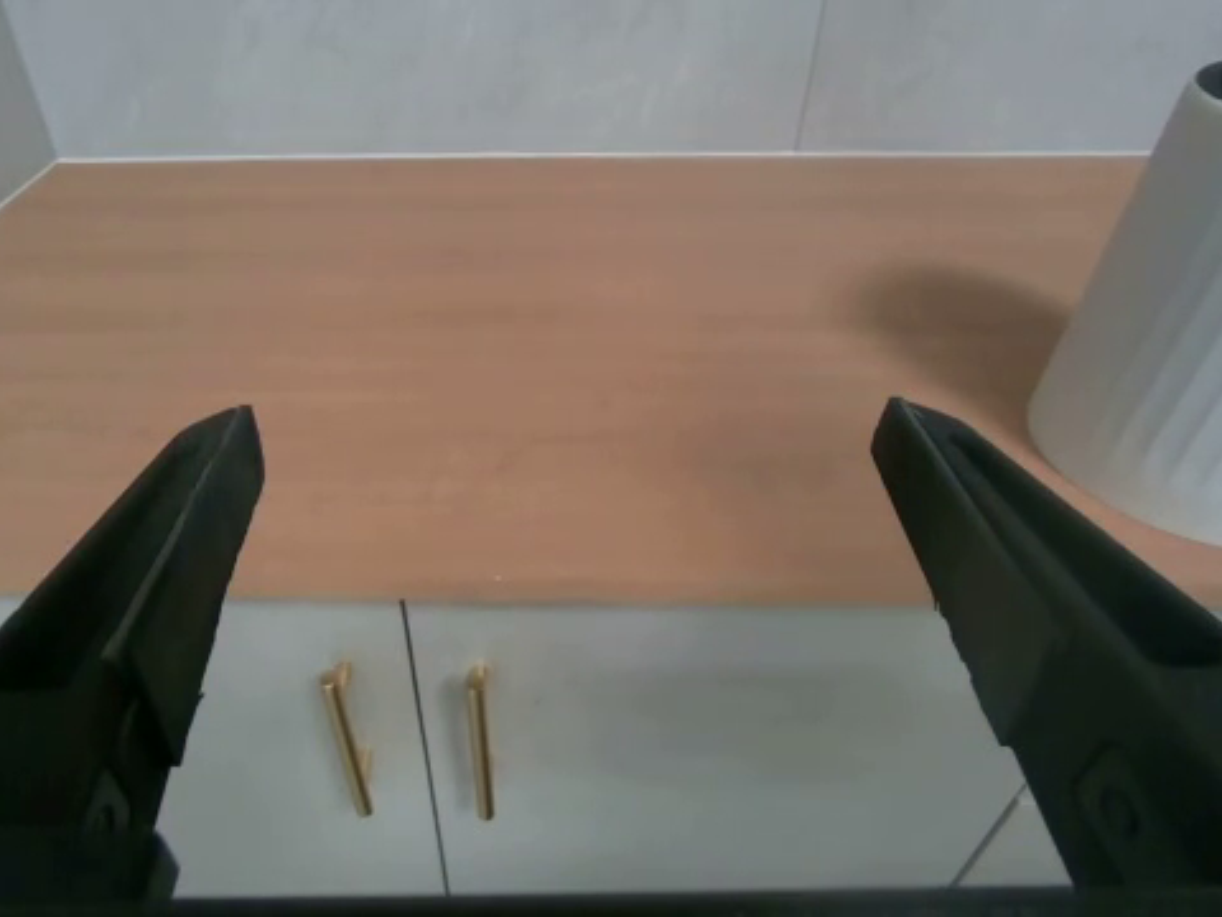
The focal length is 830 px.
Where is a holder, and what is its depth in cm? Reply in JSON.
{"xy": [1215, 304], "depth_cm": 37.1}
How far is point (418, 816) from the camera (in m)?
0.60
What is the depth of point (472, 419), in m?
0.51
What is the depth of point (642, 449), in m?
0.48
